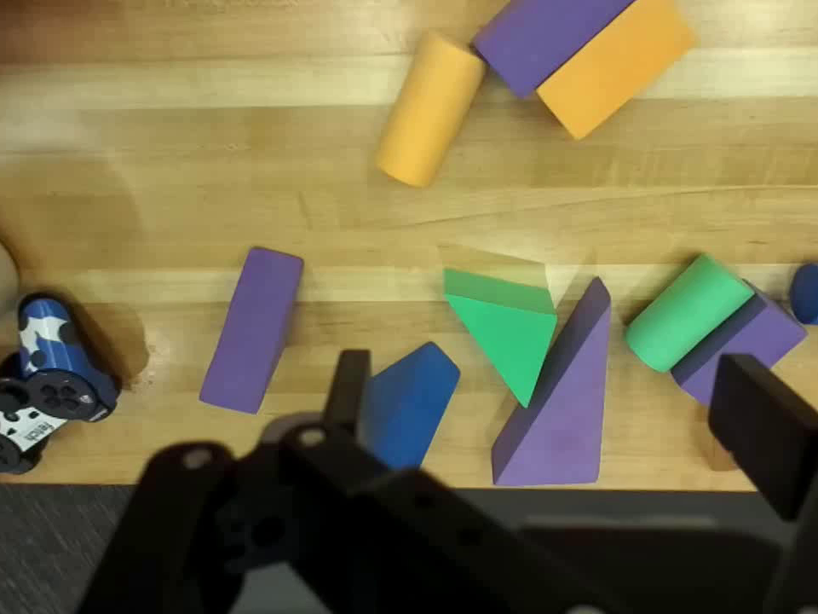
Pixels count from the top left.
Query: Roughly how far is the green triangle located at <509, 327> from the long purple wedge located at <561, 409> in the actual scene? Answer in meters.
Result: ~0.072 m.
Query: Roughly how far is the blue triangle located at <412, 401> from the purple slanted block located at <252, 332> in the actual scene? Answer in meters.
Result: ~0.112 m.
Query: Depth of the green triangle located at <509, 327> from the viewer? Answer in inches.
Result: ~15.5 in.
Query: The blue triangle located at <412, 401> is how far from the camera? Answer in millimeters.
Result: ~412 mm.
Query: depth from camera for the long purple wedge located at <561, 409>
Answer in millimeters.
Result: ~419 mm.
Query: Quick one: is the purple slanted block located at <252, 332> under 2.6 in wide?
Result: Yes.
